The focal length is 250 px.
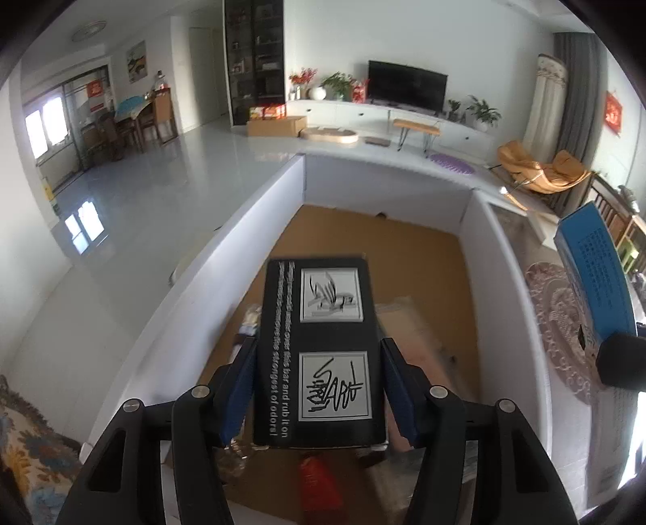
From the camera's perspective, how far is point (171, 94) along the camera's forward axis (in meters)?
2.555

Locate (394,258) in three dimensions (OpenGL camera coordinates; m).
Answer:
(0.116, 0.032, -0.358)

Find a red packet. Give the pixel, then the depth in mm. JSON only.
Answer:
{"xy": [319, 481], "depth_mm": 155}

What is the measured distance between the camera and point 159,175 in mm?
2119

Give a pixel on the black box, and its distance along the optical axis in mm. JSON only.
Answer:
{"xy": [321, 355], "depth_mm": 100}

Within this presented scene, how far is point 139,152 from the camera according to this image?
9.291 feet

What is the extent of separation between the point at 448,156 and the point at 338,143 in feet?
4.005

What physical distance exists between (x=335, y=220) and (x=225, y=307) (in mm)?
241

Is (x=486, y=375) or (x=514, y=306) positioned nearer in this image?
(x=514, y=306)

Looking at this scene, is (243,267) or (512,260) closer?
(512,260)

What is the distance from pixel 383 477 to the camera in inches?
6.02

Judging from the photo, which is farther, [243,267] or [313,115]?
[313,115]

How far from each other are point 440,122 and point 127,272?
10.098 feet

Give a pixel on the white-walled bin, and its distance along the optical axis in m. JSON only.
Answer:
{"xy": [259, 202], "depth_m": 0.292}

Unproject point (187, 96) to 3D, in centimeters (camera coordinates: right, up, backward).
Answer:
(-207.7, 294.1, -277.7)

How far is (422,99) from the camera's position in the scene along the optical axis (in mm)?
2036

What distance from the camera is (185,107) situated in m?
2.886

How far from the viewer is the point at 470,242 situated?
1.064ft

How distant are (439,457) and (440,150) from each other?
296.3 cm

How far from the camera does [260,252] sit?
0.329 meters
